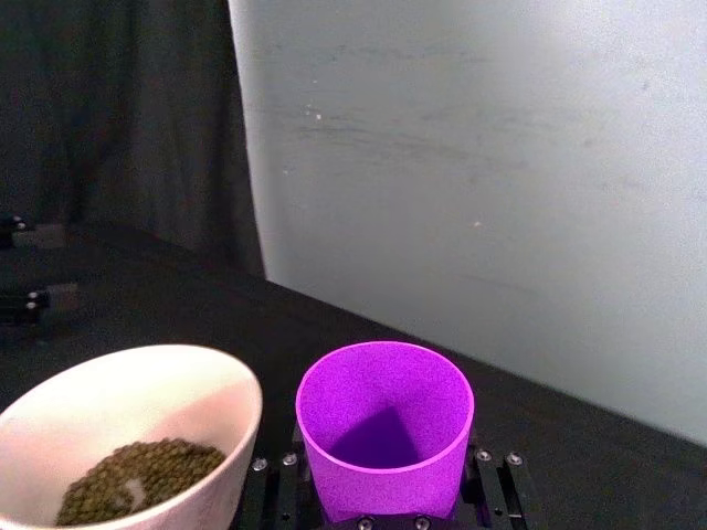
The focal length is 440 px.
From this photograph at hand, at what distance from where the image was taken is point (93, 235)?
0.698m

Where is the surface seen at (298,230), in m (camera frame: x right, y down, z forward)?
(-0.113, -0.074, 0.912)

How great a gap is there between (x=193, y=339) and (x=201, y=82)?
55.3cm

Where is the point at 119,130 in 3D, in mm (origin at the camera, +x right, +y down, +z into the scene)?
(-423, -246, 785)

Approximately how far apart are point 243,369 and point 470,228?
0.509 metres

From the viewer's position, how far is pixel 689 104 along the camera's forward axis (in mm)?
494

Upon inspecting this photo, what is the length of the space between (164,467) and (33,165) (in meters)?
0.674

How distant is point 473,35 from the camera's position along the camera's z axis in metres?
0.605

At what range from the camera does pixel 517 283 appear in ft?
2.213

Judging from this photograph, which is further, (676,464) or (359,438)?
(676,464)

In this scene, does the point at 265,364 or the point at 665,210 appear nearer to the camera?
the point at 265,364

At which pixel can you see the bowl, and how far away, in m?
(133, 425), 0.279 m

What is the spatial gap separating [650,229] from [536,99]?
0.733 ft

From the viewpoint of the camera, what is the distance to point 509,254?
668 millimetres

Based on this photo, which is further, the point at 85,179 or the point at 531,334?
the point at 85,179

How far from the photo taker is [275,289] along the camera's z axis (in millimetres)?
533

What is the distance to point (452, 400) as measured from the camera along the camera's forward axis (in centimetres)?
14.6

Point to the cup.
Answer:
(383, 425)

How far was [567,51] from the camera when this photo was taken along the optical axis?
1.791 feet
